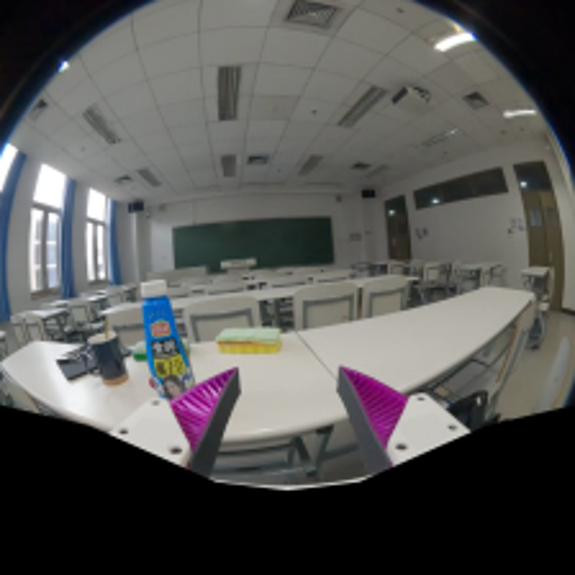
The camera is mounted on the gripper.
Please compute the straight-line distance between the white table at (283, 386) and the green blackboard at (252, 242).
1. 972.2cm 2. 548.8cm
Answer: 2
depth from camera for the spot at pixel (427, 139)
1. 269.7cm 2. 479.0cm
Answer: 1
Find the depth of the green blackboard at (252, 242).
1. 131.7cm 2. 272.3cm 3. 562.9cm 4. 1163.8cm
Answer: 3
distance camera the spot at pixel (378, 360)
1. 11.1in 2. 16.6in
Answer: 2
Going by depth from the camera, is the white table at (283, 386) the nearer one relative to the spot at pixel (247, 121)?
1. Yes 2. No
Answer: 1
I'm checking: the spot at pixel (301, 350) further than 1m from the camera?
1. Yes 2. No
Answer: 2
